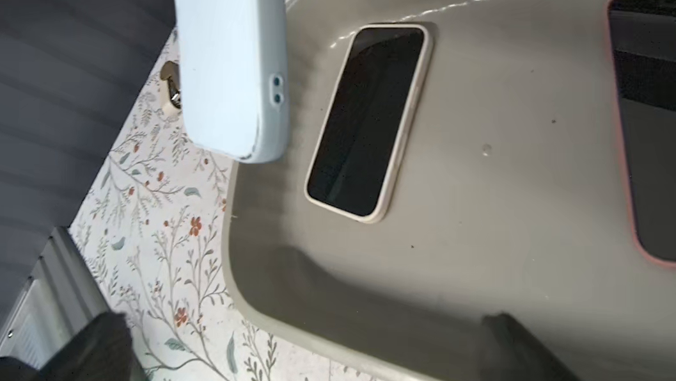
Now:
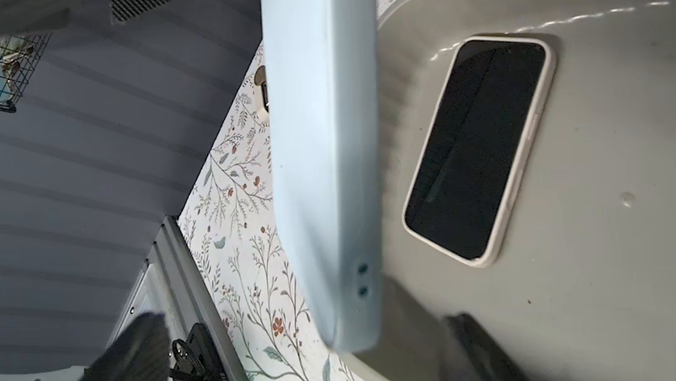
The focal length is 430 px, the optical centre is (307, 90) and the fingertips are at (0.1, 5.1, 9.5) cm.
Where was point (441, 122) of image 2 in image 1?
[339, 101]
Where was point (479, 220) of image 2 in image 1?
[371, 183]
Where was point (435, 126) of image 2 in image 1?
[334, 107]
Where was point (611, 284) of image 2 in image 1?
[475, 220]
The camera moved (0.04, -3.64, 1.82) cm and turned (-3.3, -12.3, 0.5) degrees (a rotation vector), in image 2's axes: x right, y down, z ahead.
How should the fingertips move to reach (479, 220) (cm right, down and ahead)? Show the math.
Same point in image 1: (371, 183)
Lens distortion: small
Without the rotation = (371, 183) rotated by (3.3, 12.3, -0.5) degrees = (470, 161)
Shift in y = 161 − 220 = -59 px
Pixels from centre = 161 − 90 = 71 px
Depth = (focal length × move down − pixels from centre × move ahead) ÷ shift = (430 × (-3.64) − 71 × 1.82) ÷ (-59) = (-1565.2 − 129.22) ÷ (-59) = -1694.42 ÷ (-59) = 28.7 cm
Right of the camera ≈ 11.5 cm
Down from the camera ≈ 8.2 cm
Offset = (right, down, depth) − fingertips = (11.5, 8.2, 28.7) − (0.1, 5.1, 9.5) = (11.4, 3.1, 19.2) cm
Between the fingers? no
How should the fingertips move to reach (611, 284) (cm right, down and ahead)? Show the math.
Same point in image 1: (475, 220)
Lens distortion: small
Without the rotation = (475, 220) rotated by (3.3, 12.3, -0.5) degrees = (590, 205)
Shift in y = 205 − 284 = -79 px
Pixels from centre = 205 − 90 = 115 px
Depth = (focal length × move down − pixels from centre × move ahead) ÷ shift = (430 × (-3.64) − 115 × 1.82) ÷ (-79) = (-1565.2 − 209.3) ÷ (-79) = -1774.5 ÷ (-79) = 22.5 cm
Right of the camera ≈ 16.0 cm
Down from the camera ≈ 9.5 cm
Offset = (right, down, depth) − fingertips = (16.0, 9.5, 22.5) − (0.1, 5.1, 9.5) = (15.9, 4.4, 13.0) cm
Between the fingers? no
